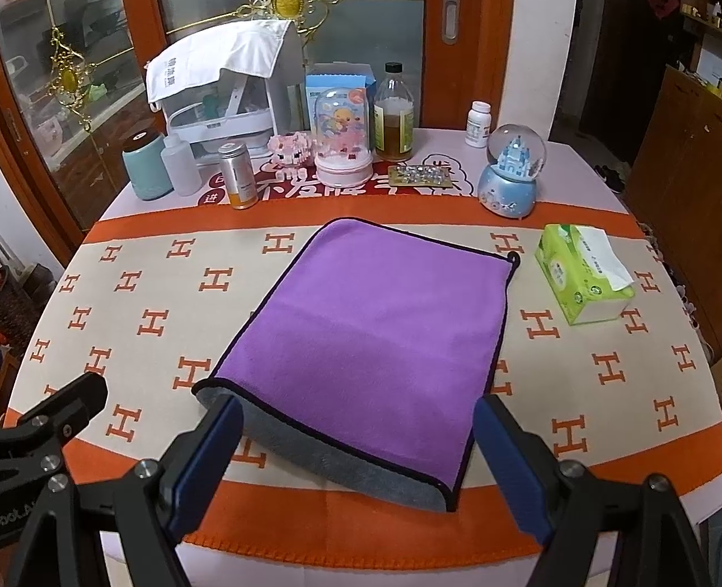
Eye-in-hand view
<question>How much distance separates the camera from the white appliance seen at (228, 88), in mm? A rough figure will do.</question>
<answer>550 mm</answer>
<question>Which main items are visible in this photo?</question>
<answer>Cloth, tablecloth, tissues, can, bottles, snow globe, gripper arms</answer>
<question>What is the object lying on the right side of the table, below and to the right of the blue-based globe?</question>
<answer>It is a green and white pack of tissues.</answer>
<question>Estimate how far the can seen at (239, 175) lies from the white appliance seen at (228, 88) in the physical scene. (Unit: mm) A rough figure will do.</question>
<answer>222 mm</answer>
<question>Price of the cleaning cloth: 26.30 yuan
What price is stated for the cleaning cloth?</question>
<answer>The stated price of the cleaning cloth is 26.30 yuan.</answer>
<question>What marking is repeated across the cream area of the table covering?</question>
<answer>An orange-brown motif resembling the letter H is repeated across it.</answer>
